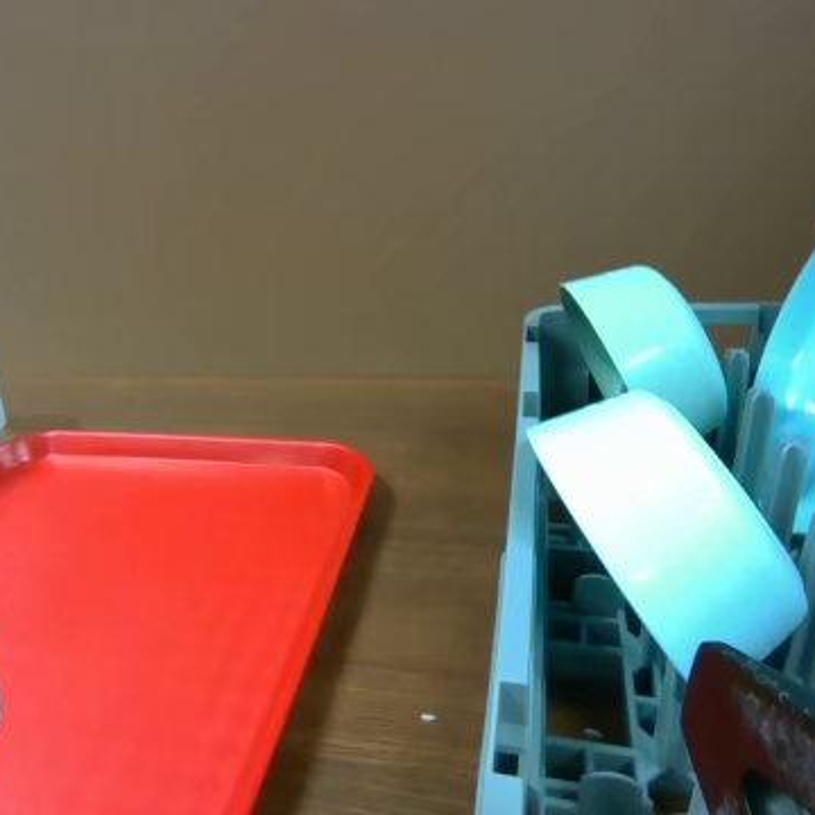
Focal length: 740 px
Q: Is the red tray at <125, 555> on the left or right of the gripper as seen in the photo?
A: Left, judging by the image.
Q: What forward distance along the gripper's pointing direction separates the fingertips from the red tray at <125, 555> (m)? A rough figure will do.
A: Approximately 0.29 m.
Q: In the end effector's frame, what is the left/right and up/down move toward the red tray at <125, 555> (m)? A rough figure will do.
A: Move the gripper 0.12 m left and 0.19 m down.
